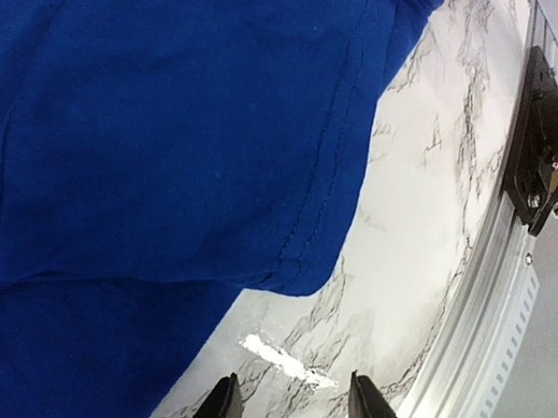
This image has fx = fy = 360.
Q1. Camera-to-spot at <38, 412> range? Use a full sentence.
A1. The depth of the spot at <38, 412> is 8.2 cm.

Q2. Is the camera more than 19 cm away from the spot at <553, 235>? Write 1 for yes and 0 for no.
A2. 1

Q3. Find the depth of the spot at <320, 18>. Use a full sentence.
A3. The spot at <320, 18> lies at roughly 13.4 cm from the camera.

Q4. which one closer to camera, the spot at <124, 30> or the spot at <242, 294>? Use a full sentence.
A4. Of the spot at <124, 30> and the spot at <242, 294>, nearest the camera position is the spot at <124, 30>.

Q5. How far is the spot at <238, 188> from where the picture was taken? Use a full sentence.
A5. From the viewpoint of this photo, the spot at <238, 188> is 11.5 cm away.

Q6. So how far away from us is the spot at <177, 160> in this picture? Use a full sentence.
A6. The spot at <177, 160> has a depth from the camera of 10.5 cm.

